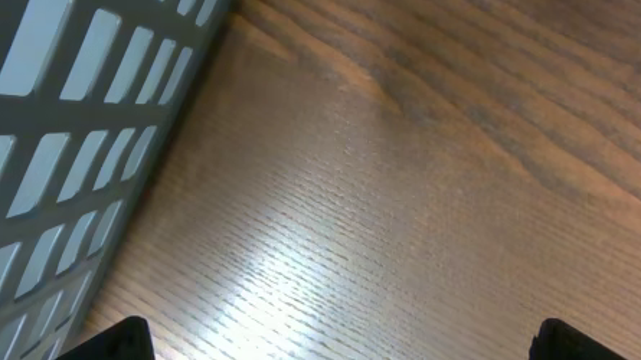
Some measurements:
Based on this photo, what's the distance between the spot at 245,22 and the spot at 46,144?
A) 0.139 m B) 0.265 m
A)
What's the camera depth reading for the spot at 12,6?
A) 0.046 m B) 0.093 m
B)
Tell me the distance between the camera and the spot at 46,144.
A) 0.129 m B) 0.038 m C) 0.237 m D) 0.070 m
A)
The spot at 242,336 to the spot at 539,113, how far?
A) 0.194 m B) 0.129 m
A)
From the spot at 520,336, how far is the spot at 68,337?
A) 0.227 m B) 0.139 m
A)
